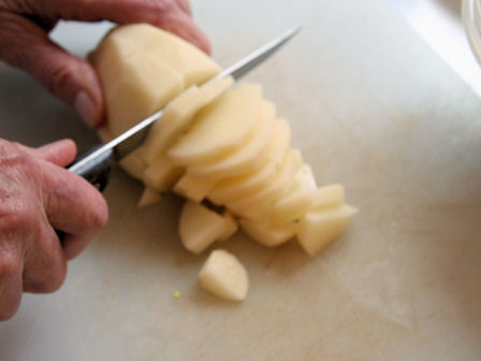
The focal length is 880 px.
In the actual world, the peeled potato @ (x=213, y=152) is how far from the potato slice @ (x=219, y=127) (meters)? Format: JSON -> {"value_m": 0.014}
Depth to the peeled potato @ (x=213, y=152), please. In meters, please. Format: JSON -> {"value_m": 0.373}
Of the two, the knife and the spot at (x=359, y=55), which one is farther back? Format: JSON -> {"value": "spot at (x=359, y=55)"}
What depth would a depth sensor at the camera report for the potato slice @ (x=219, y=127) (meters)? Format: JSON -> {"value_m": 0.381}
From this vantage point, how far off is the spot at (x=280, y=144) (meters)? Format: JSON -> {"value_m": 0.388}
